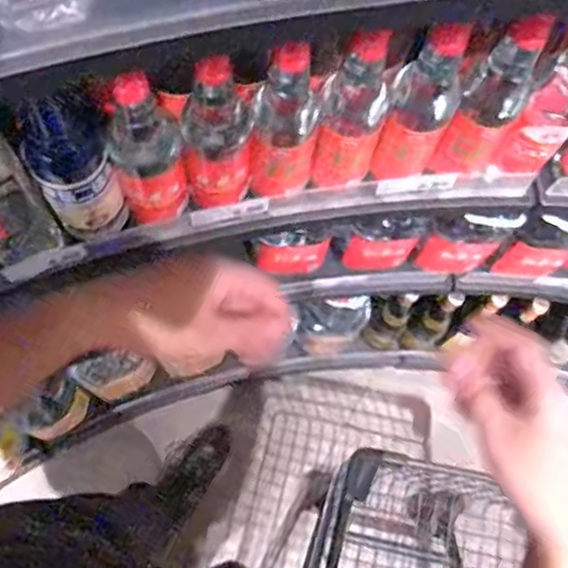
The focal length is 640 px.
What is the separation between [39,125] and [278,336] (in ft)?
0.931

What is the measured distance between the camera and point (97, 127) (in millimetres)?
569

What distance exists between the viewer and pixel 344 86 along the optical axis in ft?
2.002

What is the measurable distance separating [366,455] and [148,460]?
736mm

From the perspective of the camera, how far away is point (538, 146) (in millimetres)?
703

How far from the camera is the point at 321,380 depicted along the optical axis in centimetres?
147.0

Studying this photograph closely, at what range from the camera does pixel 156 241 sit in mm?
735

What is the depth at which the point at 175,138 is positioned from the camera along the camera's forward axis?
2.022 feet

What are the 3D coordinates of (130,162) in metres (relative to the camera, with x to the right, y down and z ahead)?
(-0.150, -0.118, 0.618)

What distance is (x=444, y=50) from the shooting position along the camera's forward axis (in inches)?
23.12

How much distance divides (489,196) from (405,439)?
802 millimetres

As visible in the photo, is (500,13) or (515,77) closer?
(500,13)

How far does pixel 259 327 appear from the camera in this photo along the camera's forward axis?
0.443 metres

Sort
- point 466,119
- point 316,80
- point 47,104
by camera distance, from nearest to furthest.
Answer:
point 47,104 < point 316,80 < point 466,119

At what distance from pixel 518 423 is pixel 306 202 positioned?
39.3cm

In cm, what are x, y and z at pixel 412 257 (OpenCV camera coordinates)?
(20.0, -4.1, 101.6)

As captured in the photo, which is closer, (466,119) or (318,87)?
(318,87)

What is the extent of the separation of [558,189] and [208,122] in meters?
0.428

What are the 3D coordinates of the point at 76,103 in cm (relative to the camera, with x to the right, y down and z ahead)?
(-17.9, -15.6, 54.5)

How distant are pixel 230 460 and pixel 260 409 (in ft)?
0.421

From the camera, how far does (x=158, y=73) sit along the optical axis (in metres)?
0.548

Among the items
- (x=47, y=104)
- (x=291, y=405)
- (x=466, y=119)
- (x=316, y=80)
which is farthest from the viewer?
(x=291, y=405)

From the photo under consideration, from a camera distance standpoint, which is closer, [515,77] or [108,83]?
[108,83]
